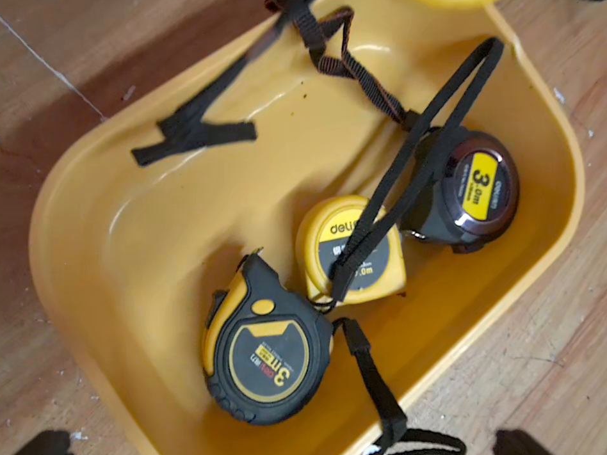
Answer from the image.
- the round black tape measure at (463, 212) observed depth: 23.6 cm.
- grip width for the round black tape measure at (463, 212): 5.1 cm.
